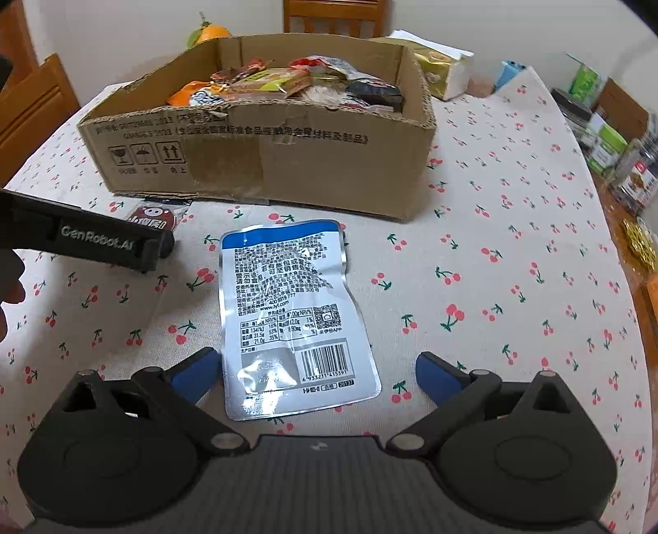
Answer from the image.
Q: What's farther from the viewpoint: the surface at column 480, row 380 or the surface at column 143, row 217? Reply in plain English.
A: Looking at the surface at column 480, row 380 and the surface at column 143, row 217, the one further back is the surface at column 143, row 217.
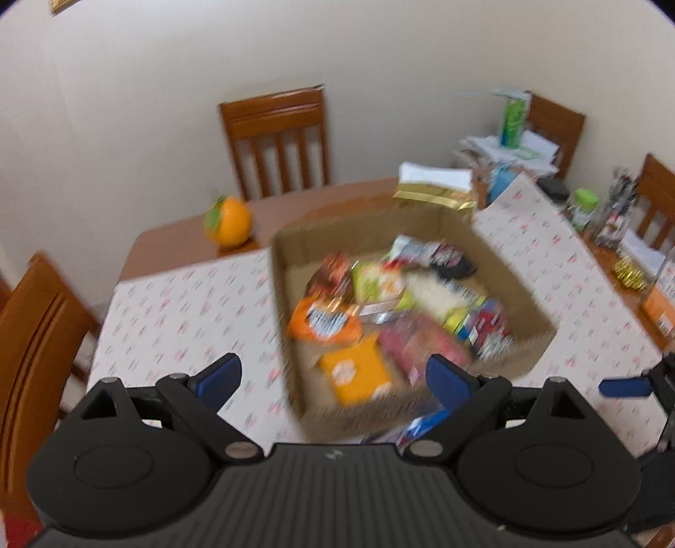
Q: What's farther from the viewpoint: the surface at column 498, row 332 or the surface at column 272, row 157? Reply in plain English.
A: Looking at the surface at column 498, row 332 and the surface at column 272, row 157, the one further back is the surface at column 272, row 157.
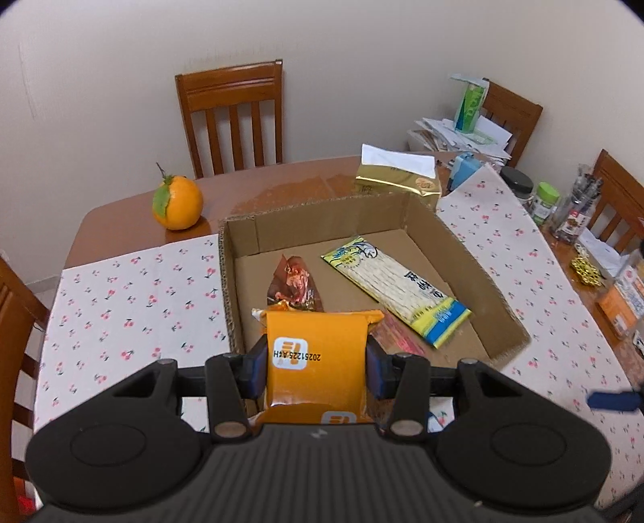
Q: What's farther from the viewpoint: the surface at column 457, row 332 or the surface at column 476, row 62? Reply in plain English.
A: Looking at the surface at column 457, row 332 and the surface at column 476, row 62, the one further back is the surface at column 476, row 62.
